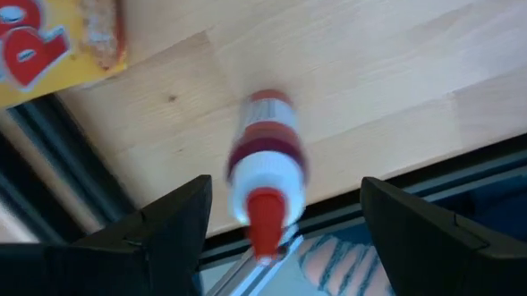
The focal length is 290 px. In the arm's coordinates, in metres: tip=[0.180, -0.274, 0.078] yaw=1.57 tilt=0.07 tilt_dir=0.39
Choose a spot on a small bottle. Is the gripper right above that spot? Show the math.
Small bottle: pixel (265, 156)
Going straight down, the gripper lands at: (285, 188)
Error right in the picture ≈ -0.008 m
Error up in the picture ≈ 0.016 m
Picture right, in the arm's axes = (cos(yaw), sin(yaw)) = (cos(1.57), sin(1.57)) = (0.001, 1.000)
Picture up, in the arm's axes = (-sin(yaw), cos(yaw)) = (-1.000, 0.001)
Move = error right * picture right + error up * picture up = -0.008 * (0.001, 1.000) + 0.016 * (-1.000, 0.001) = (-0.016, -0.008) m
Goal = tip + move = (0.180, -0.274) + (-0.016, -0.008) = (0.164, -0.282) m
Distance to move = sqrt((-0.016)^2 + (-0.008)^2) = 0.018 m
Lined up (within 0.02 m)? 0.018 < 0.02, so yes
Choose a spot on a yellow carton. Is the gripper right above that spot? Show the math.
Yellow carton: pixel (31, 28)
Going straight down, the gripper lands at: (285, 188)
Error right in the picture ≈ -0.092 m
Error up in the picture ≈ 0.057 m
Picture right, in the arm's axes = (cos(yaw), sin(yaw)) = (cos(1.57), sin(1.57)) = (0.001, 1.000)
Picture up, in the arm's axes = (-sin(yaw), cos(yaw)) = (-1.000, 0.001)
Move = error right * picture right + error up * picture up = -0.092 * (0.001, 1.000) + 0.057 * (-1.000, 0.001) = (-0.057, -0.092) m
Goal = tip + move = (0.180, -0.274) + (-0.057, -0.092) = (0.123, -0.366) m
Distance to move = sqrt((-0.057)^2 + (-0.092)^2) = 0.108 m
Lined up (within 0.02 m)? 0.108 >= 0.02, so no
